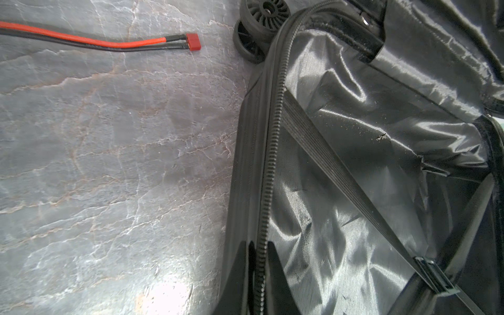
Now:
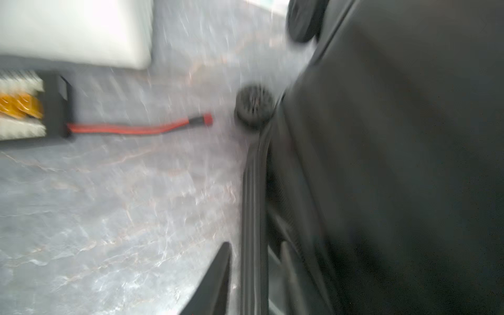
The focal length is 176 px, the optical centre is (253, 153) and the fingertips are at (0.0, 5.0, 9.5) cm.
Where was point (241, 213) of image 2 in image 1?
[235, 168]
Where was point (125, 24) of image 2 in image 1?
out of view
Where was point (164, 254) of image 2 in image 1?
[136, 219]
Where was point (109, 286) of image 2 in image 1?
[52, 261]
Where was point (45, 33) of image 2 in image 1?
out of view
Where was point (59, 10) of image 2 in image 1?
out of view
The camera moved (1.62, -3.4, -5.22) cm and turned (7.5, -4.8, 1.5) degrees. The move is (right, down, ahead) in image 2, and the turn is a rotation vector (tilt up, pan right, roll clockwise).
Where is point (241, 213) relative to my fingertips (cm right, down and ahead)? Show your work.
Same point in image 1: (235, 168)
Lens distortion: small, but non-square pixels can throw off triangulation
Depth ≈ 23.4 cm
Right of the camera ≈ -1.6 cm
Down from the camera ≈ 7.5 cm
Offset = (right, down, depth) - fingertips = (-1.6, 7.5, 23.4) - (0.0, 5.0, 9.5) = (-1.6, 2.5, 13.9) cm
Would the fingertips close on that exact spot? no
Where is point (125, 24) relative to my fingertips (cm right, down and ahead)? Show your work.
Same point in image 1: out of view, so can't triangulate
Depth ≈ 15.7 cm
Right of the camera ≈ -11.5 cm
Down from the camera ≈ -10.8 cm
Offset = (right, down, depth) - fingertips = (-11.5, -10.8, 15.7) - (0.0, 5.0, 9.5) = (-11.5, -15.8, 6.2) cm
Would the fingertips close on that exact spot? no
